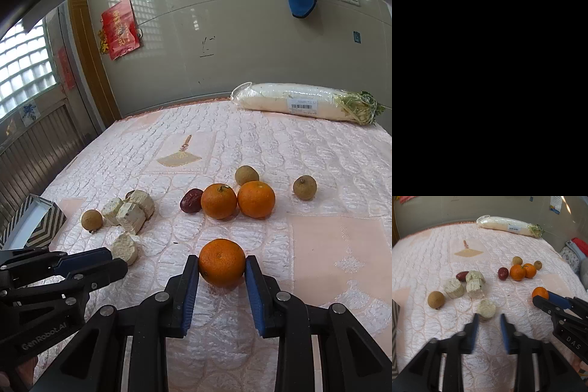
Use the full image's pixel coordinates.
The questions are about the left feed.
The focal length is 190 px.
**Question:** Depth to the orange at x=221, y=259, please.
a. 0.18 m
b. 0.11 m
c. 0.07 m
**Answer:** b. 0.11 m

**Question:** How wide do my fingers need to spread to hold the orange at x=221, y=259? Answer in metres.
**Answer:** 0.03 m

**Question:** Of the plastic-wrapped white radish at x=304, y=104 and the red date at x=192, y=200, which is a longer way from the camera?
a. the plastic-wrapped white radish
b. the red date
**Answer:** a. the plastic-wrapped white radish

